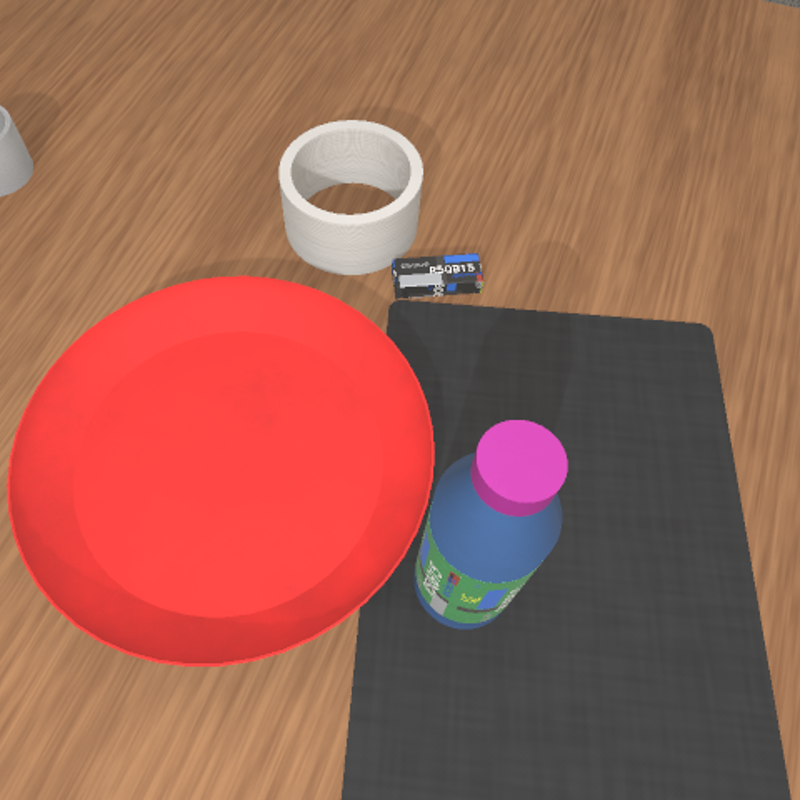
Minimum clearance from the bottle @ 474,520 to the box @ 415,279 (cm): 15.8
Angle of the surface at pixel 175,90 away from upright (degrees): 90
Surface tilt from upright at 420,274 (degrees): 90
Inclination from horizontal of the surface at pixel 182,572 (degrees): 0
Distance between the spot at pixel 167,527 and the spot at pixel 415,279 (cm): 21.3
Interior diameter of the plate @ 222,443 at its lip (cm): 22.5
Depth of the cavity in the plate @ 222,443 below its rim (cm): 2.1
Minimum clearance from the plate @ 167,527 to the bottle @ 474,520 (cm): 0.5
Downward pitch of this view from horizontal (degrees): 61
